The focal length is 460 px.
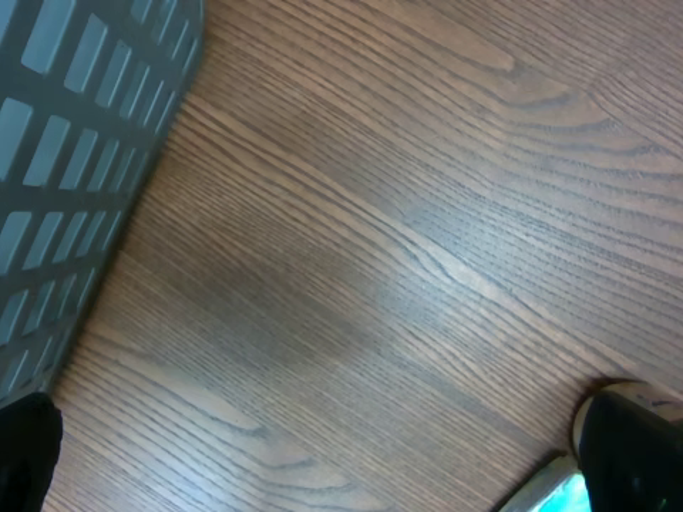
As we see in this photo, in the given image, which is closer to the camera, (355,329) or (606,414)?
(606,414)

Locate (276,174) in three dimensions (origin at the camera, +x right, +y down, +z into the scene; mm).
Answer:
(-42, -52, 295)

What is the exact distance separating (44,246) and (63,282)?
4.3cm

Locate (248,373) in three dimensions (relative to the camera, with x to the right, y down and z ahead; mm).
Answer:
(-62, 78, 301)

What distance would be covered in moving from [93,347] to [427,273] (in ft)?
0.748

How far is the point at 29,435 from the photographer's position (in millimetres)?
78

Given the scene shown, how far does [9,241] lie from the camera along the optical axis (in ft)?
0.504

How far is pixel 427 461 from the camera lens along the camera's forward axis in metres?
0.305

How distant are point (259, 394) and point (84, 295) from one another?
12.6 cm

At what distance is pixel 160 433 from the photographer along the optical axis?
0.303 m

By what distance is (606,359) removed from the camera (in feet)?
0.990

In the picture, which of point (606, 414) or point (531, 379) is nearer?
point (606, 414)

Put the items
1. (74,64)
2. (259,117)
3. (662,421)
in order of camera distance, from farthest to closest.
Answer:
(259,117) > (74,64) > (662,421)

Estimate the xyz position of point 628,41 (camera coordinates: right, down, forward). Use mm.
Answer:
(173, -130, 292)

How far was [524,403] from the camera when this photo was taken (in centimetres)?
30.3

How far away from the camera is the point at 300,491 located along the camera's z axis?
0.306 m

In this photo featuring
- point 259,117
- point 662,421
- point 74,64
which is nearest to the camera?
point 662,421

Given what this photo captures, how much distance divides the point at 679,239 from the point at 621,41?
4.95 inches

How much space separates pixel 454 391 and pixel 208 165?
21.6 centimetres

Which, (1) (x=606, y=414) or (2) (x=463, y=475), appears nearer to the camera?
(1) (x=606, y=414)

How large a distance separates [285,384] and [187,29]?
0.217m

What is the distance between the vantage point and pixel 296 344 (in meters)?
0.301

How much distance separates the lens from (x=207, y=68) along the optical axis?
29.1 centimetres
